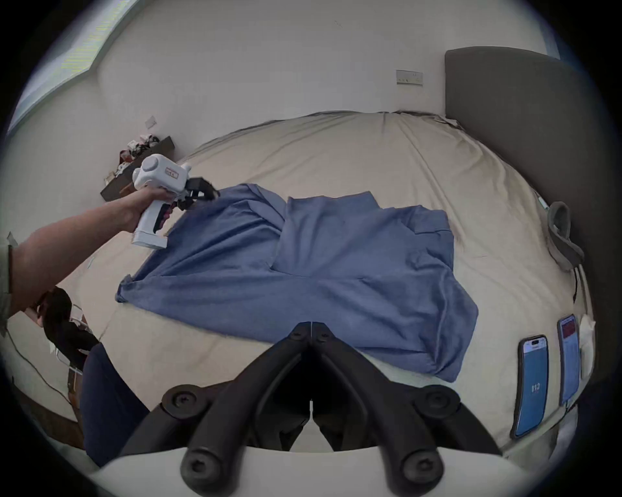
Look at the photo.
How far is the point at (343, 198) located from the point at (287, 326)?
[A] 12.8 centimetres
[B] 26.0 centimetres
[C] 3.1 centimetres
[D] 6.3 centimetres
[B]
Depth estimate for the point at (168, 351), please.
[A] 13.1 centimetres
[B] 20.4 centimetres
[B]
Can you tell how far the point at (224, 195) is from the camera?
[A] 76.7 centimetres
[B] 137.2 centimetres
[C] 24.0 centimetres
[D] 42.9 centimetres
[D]
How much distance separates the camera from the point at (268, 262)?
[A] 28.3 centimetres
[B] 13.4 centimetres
[A]
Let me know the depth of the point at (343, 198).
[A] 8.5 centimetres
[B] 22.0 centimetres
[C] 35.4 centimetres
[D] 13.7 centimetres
[C]
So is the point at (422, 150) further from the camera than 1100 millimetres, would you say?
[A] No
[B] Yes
[A]
